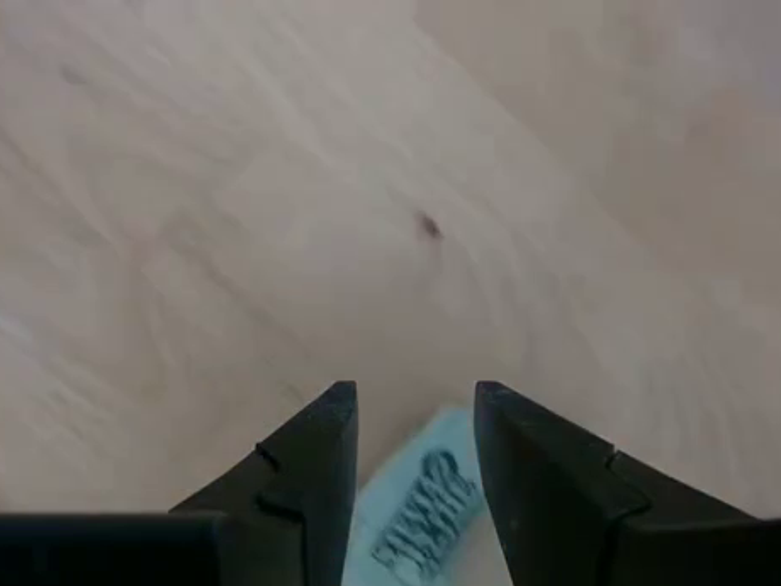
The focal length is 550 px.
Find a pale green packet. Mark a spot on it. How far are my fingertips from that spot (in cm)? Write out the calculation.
Where the fingertips would meet: at (415, 402), depth ≈ 10.9 cm
Pale green packet: at (420, 501), depth ≈ 13.8 cm
Forward = object depth − fingertip depth = 13.8 − 10.9 = 2.9 cm
Right of the fingertips ≈ 0.4 cm
Down from the fingertips ≈ 3.0 cm
Distance = √(forward² + right² + down²) = √(2.9² + 0.4² + 3.0²) = 4.2 cm
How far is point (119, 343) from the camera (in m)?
0.14
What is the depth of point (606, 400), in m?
0.14
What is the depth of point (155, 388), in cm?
13.9
